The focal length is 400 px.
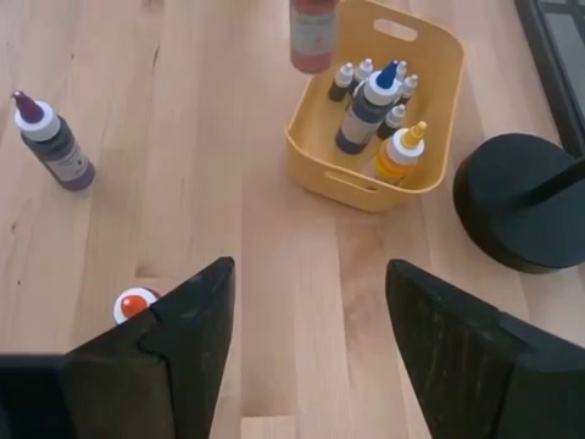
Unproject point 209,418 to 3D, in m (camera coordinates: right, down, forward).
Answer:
(-0.017, 0.042, 0.081)

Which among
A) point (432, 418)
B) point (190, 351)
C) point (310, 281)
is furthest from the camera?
point (310, 281)

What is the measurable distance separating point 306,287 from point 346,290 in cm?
3.8

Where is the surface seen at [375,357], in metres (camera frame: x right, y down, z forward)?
(0.074, 0.123, 0.353)

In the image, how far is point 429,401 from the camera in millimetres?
89

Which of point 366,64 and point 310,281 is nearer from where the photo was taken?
point 310,281

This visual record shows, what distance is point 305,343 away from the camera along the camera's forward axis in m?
0.348

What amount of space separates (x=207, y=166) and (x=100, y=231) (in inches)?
4.68

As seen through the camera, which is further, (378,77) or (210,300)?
(378,77)

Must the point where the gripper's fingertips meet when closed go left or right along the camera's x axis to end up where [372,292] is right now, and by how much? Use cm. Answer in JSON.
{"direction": "right", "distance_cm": 6.9}

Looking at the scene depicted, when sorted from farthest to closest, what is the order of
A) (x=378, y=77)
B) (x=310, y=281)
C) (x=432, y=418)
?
1. (x=310, y=281)
2. (x=378, y=77)
3. (x=432, y=418)

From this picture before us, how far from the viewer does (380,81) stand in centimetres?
34.3

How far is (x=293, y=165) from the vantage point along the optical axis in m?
0.365

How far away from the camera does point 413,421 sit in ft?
1.111

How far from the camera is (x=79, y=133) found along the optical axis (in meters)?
0.386

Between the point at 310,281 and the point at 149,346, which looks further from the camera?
the point at 310,281

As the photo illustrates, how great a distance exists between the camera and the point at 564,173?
376mm

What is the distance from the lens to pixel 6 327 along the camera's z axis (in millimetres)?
311

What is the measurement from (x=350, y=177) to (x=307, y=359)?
6.34 inches

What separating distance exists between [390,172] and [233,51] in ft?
0.801

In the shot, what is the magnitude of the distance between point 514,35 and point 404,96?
23.8 cm

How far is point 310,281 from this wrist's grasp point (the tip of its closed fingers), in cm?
26.3

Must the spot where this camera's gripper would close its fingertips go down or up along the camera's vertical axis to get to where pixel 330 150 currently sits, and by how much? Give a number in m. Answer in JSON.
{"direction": "up", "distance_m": 0.092}

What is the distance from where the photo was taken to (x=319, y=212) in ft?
1.305

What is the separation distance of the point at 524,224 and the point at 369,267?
16.2cm

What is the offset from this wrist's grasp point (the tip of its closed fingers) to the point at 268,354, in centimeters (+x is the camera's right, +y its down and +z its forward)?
(-2.6, 9.8, 23.0)

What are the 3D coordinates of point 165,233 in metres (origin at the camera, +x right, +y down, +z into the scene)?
(-0.119, 0.013, 0.363)
